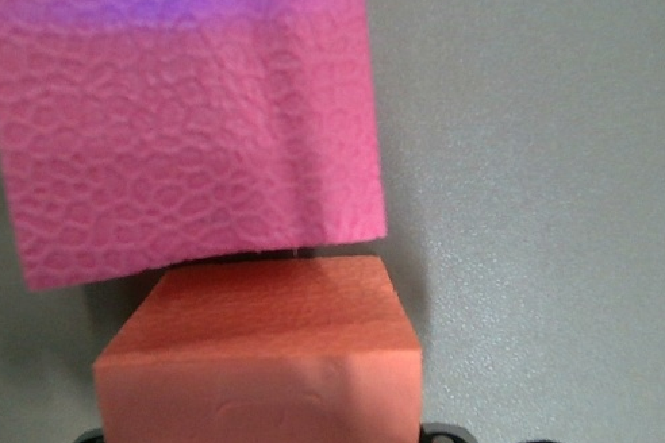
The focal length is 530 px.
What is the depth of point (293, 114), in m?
0.083
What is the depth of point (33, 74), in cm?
7.7
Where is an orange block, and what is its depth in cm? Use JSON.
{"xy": [260, 382], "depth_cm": 9.1}
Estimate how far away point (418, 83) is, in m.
0.143
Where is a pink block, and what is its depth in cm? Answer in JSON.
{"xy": [172, 43], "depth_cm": 7.9}
